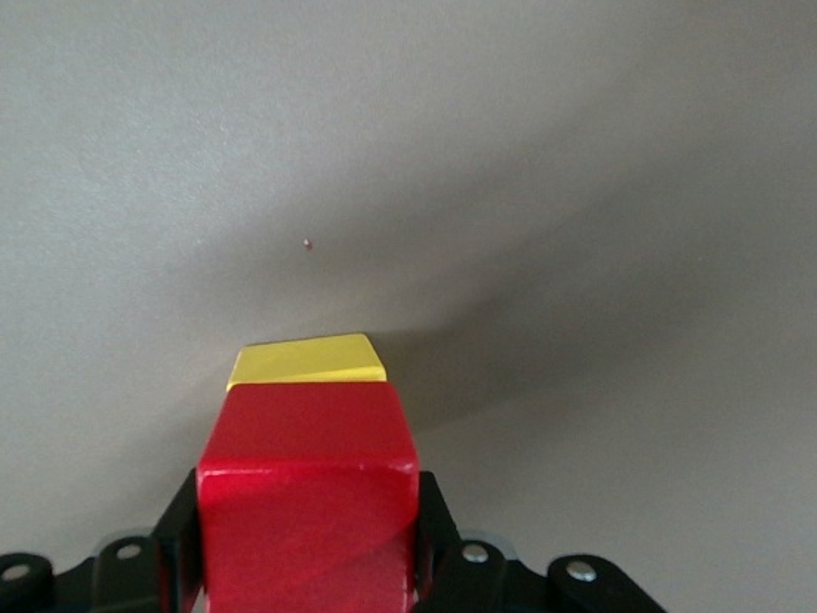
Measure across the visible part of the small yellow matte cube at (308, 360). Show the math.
Real span: about 5.0 cm
Endpoints: (234, 366), (377, 356)
Span in pixels = sqrt((377 - 234)^2 + (366 - 356)^2) = 143 px
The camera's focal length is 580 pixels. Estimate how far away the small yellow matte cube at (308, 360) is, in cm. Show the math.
Depth = focal length * real span / span in pixels = 580 * 5.0 / 143 = 20.3 cm
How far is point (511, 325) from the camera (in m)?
0.232
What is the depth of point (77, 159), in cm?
20.9
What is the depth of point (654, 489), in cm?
24.9
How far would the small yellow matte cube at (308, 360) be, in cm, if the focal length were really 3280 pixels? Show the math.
Depth = focal length * real span / span in pixels = 3280 * 5.0 / 143 = 114.7 cm
